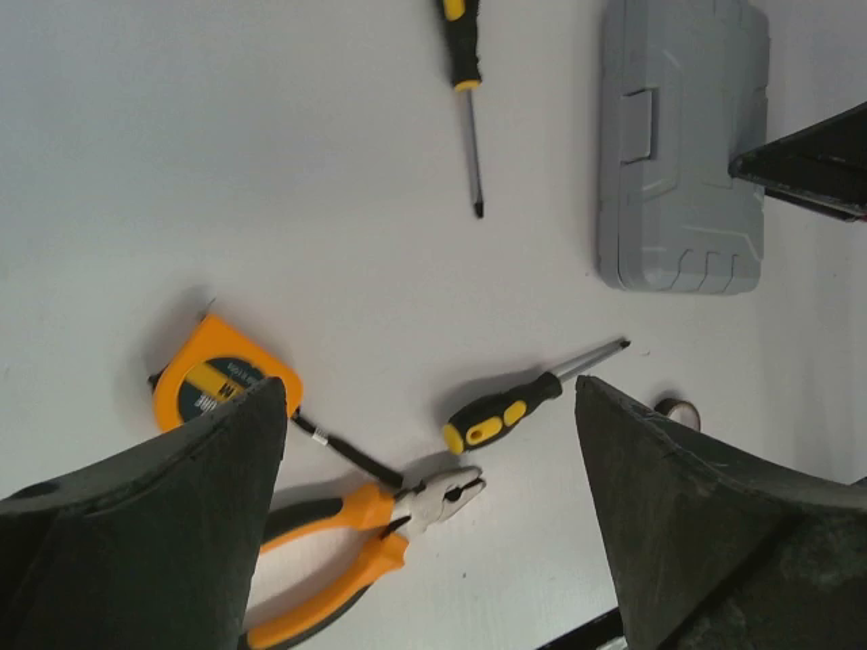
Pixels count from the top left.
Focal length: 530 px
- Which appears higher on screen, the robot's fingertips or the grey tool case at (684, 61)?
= the grey tool case at (684, 61)
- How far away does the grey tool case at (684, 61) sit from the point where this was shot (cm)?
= 32.0
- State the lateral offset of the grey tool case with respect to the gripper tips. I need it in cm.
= right by 15.5
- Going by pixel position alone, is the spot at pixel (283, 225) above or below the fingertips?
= above
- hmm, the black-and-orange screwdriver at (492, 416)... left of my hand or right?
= right
